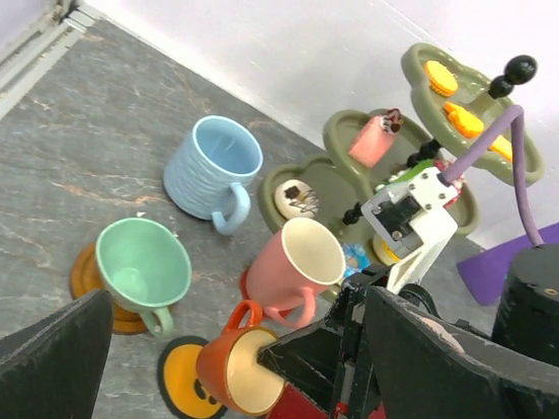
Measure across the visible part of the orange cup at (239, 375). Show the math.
Actual size ~ 6.5 cm
Edge pixels: (219, 400), (274, 333)
Size in the image = sqrt((274 - 219)**2 + (400 - 333)**2) = 87 px
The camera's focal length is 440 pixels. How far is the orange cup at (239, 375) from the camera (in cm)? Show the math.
Distance = focal length * actual size / size in the image = 440 * 6.5 / 87 = 32.9 cm
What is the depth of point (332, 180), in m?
0.721
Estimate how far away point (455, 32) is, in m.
0.630
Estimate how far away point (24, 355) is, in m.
0.091
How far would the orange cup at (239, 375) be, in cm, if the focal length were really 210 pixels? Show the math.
Distance = focal length * actual size / size in the image = 210 * 6.5 / 87 = 15.7 cm
